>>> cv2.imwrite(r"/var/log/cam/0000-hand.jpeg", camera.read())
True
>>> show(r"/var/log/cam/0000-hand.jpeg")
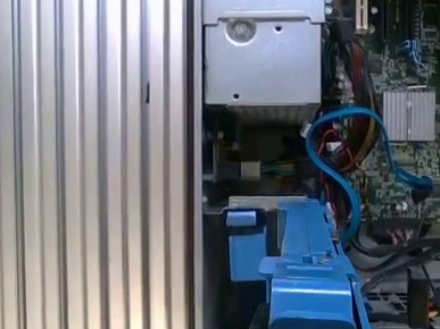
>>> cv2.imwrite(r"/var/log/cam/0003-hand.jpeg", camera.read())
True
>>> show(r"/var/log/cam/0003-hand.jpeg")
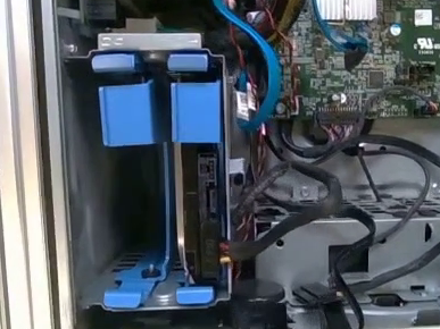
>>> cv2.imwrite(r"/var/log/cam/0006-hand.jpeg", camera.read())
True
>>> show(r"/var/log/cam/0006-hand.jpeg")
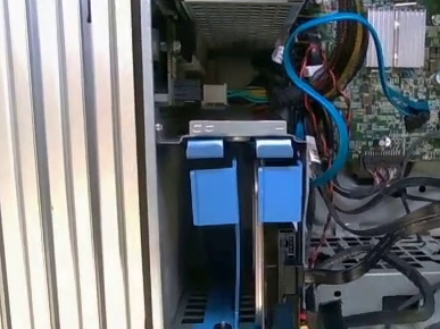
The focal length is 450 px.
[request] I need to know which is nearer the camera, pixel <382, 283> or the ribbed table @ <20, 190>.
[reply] pixel <382, 283>
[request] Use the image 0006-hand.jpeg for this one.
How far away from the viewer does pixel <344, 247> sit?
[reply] about 12.4 inches
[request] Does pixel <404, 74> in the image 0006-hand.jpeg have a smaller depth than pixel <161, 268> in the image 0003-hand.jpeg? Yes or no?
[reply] no
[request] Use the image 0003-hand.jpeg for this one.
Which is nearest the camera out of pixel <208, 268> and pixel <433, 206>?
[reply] pixel <208, 268>
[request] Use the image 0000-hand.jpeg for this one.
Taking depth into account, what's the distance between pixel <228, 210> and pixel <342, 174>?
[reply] about 4.7 inches
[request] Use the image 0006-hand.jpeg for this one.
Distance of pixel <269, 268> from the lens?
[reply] about 8.4 inches
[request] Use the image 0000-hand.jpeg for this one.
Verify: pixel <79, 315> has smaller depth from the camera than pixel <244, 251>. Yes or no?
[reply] no
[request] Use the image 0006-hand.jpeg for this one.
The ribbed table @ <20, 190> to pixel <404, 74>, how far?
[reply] about 12.0 inches
